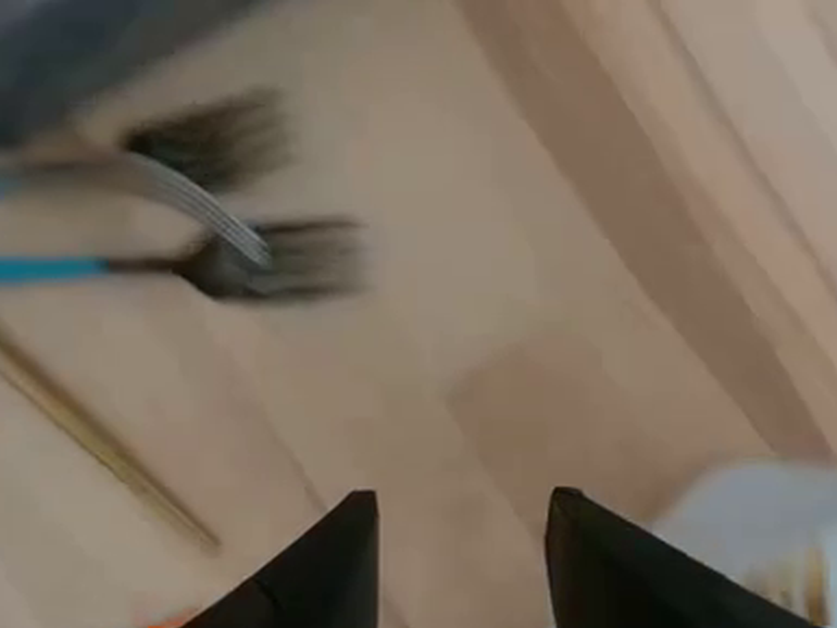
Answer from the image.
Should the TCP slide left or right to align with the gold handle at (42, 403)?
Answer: left
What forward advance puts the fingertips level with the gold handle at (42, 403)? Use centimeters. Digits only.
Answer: 9.7
